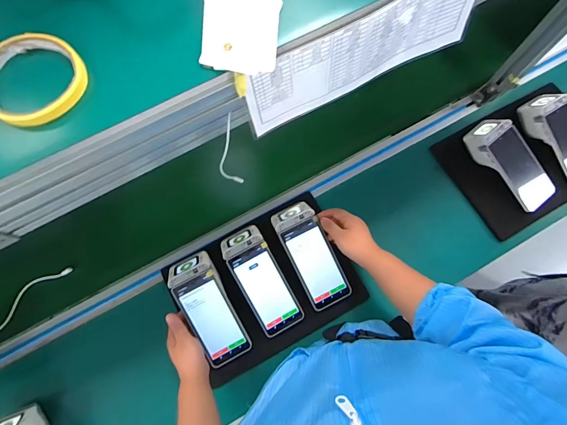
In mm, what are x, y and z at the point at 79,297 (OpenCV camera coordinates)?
(-430, 181, 694)

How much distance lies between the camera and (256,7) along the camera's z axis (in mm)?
310

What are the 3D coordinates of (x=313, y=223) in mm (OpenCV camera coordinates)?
(58, 22, 617)

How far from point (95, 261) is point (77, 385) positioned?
239 millimetres

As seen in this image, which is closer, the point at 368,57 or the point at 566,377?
the point at 566,377

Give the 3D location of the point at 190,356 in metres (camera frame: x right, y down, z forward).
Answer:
(-0.154, 0.239, 0.536)

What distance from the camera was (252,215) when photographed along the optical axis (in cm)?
69.8

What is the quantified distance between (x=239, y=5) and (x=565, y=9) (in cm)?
57.5

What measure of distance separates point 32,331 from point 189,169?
0.441 m

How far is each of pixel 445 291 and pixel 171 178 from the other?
1.820ft

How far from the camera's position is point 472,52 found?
712 mm

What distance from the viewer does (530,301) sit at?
0.789m

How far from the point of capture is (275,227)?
0.619 meters

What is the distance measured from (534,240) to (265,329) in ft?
5.018

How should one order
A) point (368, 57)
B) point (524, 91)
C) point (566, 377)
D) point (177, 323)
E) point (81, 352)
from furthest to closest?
1. point (524, 91)
2. point (81, 352)
3. point (177, 323)
4. point (368, 57)
5. point (566, 377)

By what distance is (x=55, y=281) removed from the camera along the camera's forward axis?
67.5 centimetres

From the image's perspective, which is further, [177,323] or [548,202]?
[548,202]

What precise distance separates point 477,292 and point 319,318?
2.399 ft

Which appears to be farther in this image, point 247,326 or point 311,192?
point 311,192

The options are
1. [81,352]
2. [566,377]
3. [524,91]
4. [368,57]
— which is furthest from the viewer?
[524,91]

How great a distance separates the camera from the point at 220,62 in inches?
11.57

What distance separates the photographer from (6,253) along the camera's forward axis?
2.354 feet

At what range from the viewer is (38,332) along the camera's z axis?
652 millimetres
